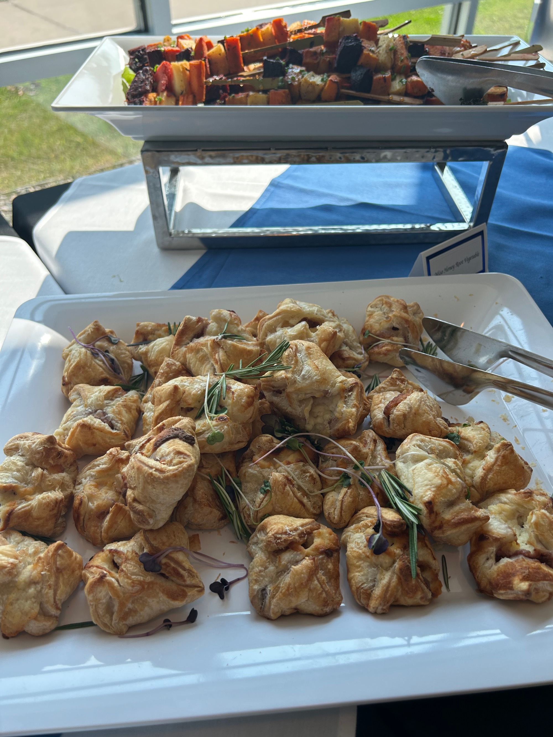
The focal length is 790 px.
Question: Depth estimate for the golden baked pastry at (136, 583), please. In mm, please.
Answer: roughly 454 mm

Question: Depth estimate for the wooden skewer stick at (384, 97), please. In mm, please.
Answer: roughly 747 mm

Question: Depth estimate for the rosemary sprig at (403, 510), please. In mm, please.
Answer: roughly 474 mm

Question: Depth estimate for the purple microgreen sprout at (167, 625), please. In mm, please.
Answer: roughly 461 mm

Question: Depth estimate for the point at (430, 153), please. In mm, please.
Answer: roughly 732 mm

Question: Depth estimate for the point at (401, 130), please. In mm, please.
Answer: roughly 718 mm

